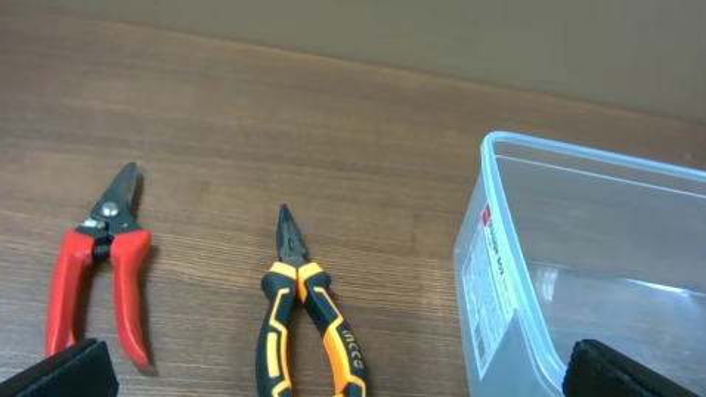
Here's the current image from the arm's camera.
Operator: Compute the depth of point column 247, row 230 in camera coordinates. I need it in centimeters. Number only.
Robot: 33.9
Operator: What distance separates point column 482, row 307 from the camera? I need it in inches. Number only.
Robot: 10.6
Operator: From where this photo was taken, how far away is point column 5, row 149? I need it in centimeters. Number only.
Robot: 35.3
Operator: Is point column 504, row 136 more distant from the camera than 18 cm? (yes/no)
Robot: Yes.
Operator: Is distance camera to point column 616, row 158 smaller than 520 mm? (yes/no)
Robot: Yes.
